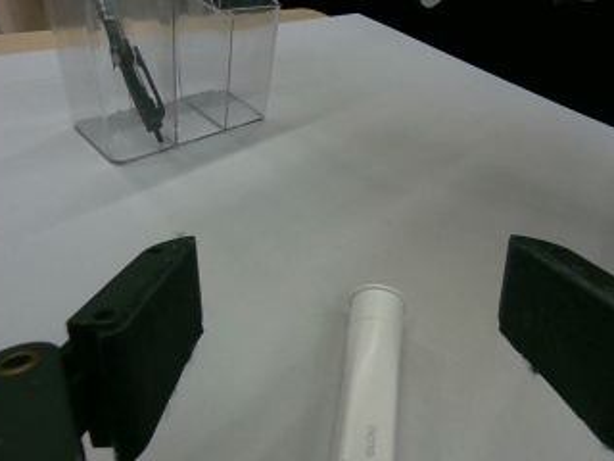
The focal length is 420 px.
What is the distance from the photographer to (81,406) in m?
0.064

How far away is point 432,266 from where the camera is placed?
241mm

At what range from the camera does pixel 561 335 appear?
80 millimetres

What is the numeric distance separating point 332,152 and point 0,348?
0.756ft

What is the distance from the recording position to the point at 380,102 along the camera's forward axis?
0.398 metres

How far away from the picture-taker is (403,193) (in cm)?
29.2

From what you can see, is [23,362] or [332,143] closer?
[23,362]

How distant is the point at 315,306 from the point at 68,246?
12.4cm

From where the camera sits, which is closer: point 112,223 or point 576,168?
point 112,223

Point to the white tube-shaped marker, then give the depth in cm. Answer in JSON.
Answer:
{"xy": [371, 379], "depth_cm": 15.5}

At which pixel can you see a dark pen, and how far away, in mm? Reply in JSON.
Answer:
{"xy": [135, 81], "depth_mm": 231}

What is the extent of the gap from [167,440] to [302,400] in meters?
0.052

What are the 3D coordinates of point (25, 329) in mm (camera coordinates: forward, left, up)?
(169, 113, -40)

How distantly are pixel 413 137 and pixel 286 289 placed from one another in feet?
0.697

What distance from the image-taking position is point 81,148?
26.3cm

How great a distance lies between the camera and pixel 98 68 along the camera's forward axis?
0.708ft

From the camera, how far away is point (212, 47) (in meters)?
0.253

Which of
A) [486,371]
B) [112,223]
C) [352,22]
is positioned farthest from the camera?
[352,22]

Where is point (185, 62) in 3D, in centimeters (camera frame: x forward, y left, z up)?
(24.6, 7.2, 9.9)

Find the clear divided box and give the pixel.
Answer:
(171, 77)
